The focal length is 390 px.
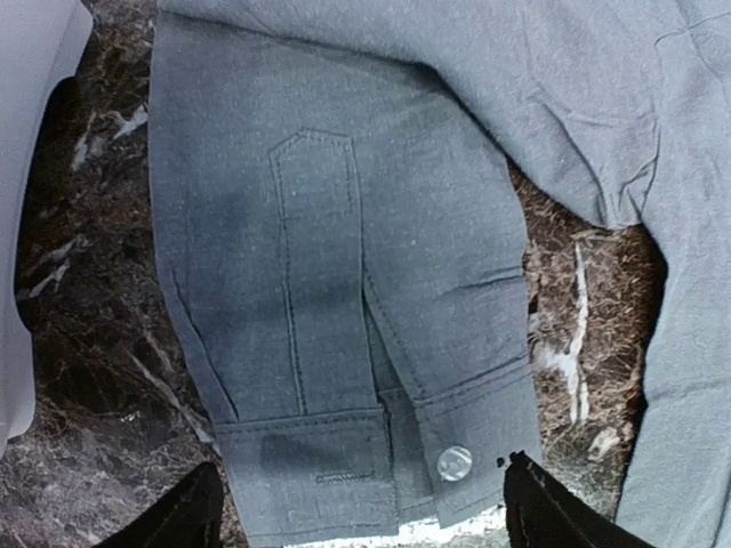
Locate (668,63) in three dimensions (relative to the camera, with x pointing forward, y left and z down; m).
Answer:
(0.142, -0.170, -0.115)

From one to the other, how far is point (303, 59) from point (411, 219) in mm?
77

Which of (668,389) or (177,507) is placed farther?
(668,389)

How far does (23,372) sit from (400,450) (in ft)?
0.50

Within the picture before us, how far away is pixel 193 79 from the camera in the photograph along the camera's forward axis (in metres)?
0.14

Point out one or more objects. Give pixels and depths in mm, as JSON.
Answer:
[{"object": "buttoned cuff", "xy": [330, 469], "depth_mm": 125}]

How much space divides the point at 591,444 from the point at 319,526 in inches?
4.39

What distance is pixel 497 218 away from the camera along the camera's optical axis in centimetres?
13.2

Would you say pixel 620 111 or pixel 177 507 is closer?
pixel 177 507

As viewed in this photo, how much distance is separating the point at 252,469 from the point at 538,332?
114 mm

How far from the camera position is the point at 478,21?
0.12m

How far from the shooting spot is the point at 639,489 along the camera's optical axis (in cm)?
12.5

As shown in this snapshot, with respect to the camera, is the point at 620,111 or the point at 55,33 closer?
the point at 55,33

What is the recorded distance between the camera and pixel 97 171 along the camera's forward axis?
0.431ft

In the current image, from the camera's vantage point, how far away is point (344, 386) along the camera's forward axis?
0.13 metres

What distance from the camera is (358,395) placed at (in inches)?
5.04

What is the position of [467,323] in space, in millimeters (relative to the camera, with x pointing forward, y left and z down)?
(131, -39, 17)

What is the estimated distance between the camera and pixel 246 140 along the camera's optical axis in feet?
0.44
